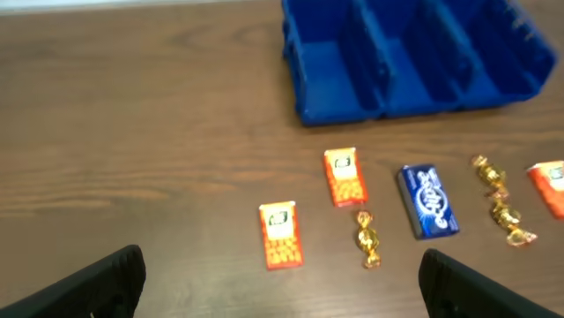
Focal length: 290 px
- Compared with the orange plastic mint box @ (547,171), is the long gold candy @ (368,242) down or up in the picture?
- Down
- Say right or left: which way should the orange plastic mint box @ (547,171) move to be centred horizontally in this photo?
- Left
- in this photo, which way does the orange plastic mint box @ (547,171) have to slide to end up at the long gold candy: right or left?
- Left
